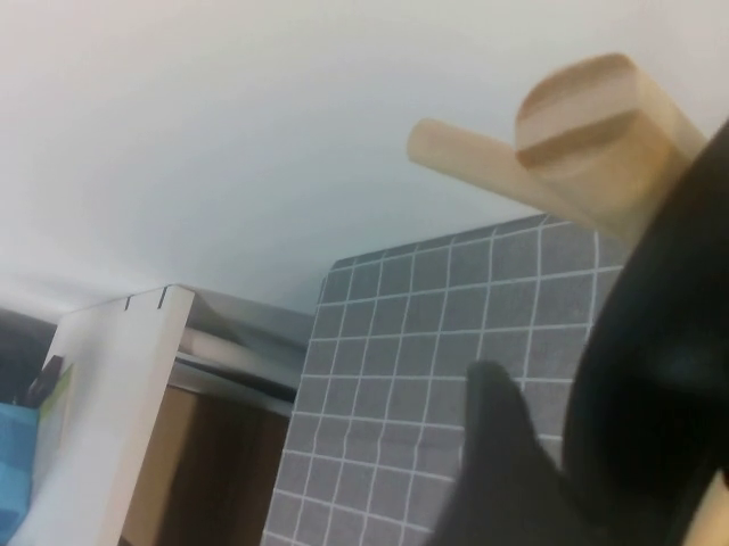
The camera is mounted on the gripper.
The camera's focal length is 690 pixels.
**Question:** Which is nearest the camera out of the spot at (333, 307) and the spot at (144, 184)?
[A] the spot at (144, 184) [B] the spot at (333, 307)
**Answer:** A

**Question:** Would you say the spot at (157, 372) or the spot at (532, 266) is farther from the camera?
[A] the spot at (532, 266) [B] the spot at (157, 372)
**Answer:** B

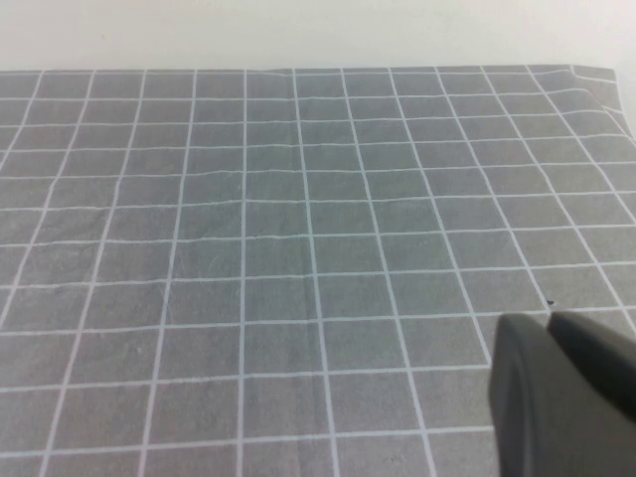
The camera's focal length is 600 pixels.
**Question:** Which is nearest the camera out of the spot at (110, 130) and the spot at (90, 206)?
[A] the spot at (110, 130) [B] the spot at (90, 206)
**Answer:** B

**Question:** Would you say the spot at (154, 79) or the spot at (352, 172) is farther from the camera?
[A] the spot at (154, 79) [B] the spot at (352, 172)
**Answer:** A

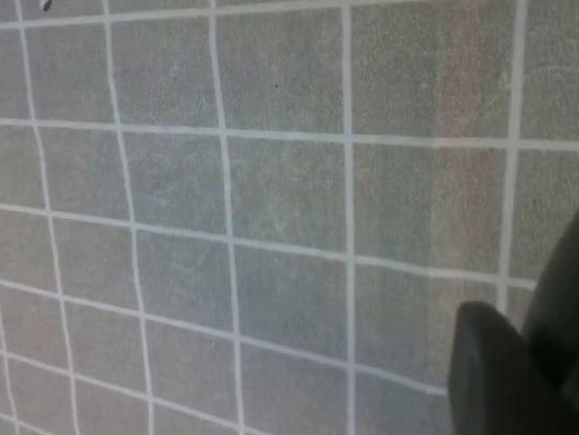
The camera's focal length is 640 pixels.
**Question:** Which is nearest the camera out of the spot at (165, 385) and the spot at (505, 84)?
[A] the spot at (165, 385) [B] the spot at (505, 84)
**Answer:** B

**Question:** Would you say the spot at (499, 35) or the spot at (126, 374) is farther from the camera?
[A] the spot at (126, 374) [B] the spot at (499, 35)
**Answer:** A

